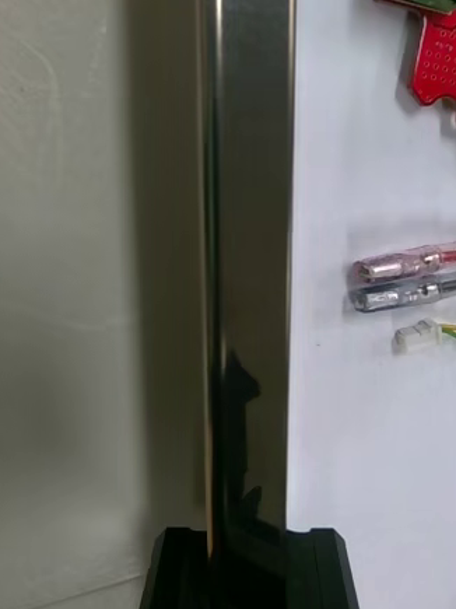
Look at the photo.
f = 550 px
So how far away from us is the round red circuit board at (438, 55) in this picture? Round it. 11cm
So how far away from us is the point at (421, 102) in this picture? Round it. 11cm
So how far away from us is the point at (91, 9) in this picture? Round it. 8cm
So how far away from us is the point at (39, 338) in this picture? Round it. 10cm
